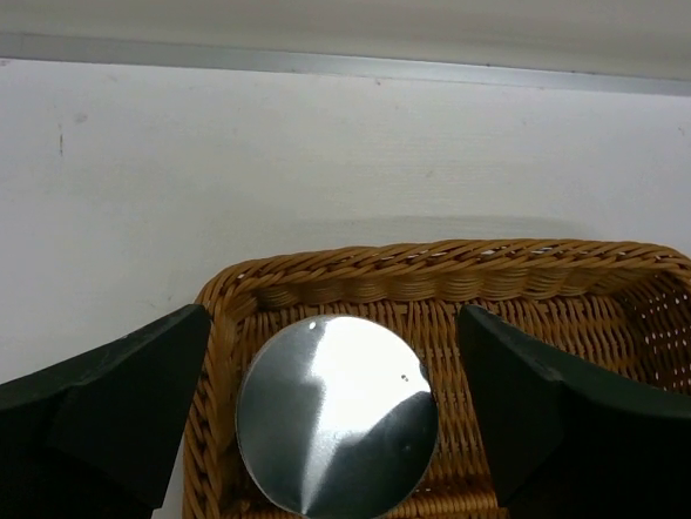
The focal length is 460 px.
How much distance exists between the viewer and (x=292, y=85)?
0.343m

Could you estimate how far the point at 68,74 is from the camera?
0.325 metres

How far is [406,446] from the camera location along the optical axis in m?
0.127

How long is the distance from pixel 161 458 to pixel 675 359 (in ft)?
0.955

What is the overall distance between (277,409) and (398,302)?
0.172 m

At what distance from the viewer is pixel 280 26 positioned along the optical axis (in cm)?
33.4

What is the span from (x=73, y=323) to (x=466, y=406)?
0.246 m

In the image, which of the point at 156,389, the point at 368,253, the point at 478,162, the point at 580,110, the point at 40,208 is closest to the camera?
the point at 156,389

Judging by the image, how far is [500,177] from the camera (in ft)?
1.108

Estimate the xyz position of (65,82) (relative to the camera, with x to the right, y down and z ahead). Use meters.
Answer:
(-0.199, -0.125, 0.323)

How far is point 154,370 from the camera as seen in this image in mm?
112

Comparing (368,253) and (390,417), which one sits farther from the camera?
(368,253)

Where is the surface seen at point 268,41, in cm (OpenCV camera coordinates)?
(-5.8, -16.3, 34.3)

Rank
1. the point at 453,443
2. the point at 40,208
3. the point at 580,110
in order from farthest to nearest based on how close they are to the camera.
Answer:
the point at 580,110
the point at 40,208
the point at 453,443

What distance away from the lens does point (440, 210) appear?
1.065 feet

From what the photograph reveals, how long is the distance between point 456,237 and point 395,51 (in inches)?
6.32

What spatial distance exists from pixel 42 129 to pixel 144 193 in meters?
0.086

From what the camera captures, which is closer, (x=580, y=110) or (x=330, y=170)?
(x=330, y=170)

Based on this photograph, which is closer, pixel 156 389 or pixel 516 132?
pixel 156 389

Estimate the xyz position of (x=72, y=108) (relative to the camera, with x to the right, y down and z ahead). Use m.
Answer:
(-0.191, -0.105, 0.318)

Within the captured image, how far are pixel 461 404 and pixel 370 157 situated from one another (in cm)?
17.9

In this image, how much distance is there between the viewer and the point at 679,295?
26.6 cm

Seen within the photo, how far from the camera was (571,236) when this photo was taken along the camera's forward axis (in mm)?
330
